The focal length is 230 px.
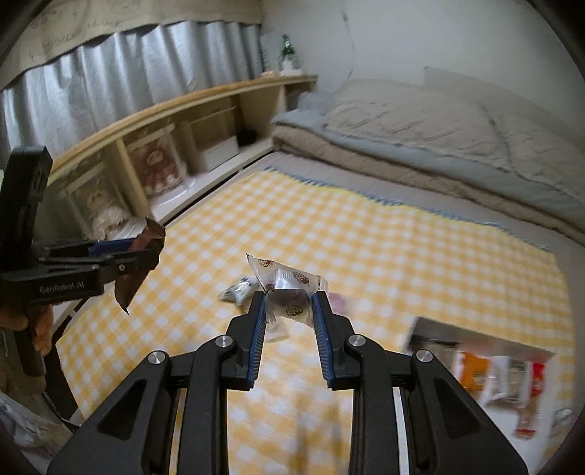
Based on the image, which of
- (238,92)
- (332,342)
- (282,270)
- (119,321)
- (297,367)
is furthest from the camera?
(238,92)

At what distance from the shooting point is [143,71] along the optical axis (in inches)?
24.13

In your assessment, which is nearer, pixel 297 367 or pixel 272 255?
pixel 297 367

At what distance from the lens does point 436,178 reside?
0.596m

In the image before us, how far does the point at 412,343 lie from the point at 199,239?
45.5cm

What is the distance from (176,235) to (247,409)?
1.323ft

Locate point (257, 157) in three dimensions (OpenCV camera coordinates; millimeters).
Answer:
(-117, -323, 832)

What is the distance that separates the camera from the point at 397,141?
0.655 meters

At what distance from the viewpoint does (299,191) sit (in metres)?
0.610

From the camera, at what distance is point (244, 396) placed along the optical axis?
24.6 cm

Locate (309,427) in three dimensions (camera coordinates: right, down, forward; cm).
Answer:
(2.7, 23.1, 20.9)

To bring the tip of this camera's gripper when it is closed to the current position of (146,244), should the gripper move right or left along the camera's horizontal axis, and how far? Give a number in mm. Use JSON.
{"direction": "left", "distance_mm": 117}

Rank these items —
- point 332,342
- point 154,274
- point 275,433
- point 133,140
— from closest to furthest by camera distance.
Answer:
point 332,342 < point 275,433 < point 154,274 < point 133,140

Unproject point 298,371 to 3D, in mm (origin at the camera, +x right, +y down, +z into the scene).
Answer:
(14, 177, 272)

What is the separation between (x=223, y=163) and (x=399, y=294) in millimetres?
731

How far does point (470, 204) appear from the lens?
0.541m

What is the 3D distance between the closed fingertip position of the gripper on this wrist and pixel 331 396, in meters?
0.206

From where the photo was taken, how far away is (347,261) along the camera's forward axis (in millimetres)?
419

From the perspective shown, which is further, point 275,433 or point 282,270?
point 275,433

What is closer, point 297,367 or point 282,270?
point 282,270

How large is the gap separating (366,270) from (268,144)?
2.425 ft

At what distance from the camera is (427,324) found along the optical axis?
0.253m

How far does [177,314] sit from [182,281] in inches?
2.82

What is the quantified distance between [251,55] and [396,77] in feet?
2.633

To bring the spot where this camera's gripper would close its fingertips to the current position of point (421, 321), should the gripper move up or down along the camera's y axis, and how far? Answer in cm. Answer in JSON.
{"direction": "down", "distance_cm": 7.3}

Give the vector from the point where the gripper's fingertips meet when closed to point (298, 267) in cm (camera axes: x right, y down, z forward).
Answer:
(1.8, 1.2, 29.0)

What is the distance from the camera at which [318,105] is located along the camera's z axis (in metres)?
0.859
